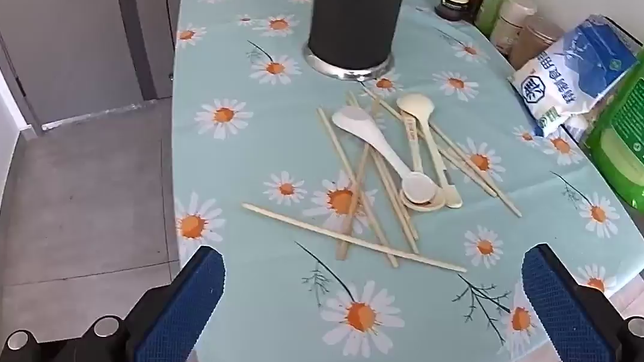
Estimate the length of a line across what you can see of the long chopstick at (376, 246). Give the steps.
True span: about 19.4 cm
Edge pixels: (242, 206), (463, 272)
Span in pixels = sqrt((463 - 242)^2 + (272 - 206)^2) = 231 px
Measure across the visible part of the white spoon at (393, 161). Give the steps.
True span: about 12.9 cm
Edge pixels: (341, 108), (431, 200)
Span in pixels = sqrt((431 - 341)^2 + (200 - 108)^2) = 129 px
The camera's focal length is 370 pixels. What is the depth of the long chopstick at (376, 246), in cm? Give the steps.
Depth = focal length * true span / span in pixels = 370 * 19.4 / 231 = 31.1 cm
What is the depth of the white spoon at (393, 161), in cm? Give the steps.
Depth = focal length * true span / span in pixels = 370 * 12.9 / 129 = 37.0 cm
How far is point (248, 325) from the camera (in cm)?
23.6
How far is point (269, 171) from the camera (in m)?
0.333
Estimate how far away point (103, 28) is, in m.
1.109
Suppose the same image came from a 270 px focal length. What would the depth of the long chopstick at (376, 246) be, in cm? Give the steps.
Depth = focal length * true span / span in pixels = 270 * 19.4 / 231 = 22.7 cm
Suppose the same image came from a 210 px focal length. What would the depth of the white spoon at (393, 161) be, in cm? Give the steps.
Depth = focal length * true span / span in pixels = 210 * 12.9 / 129 = 21.0 cm
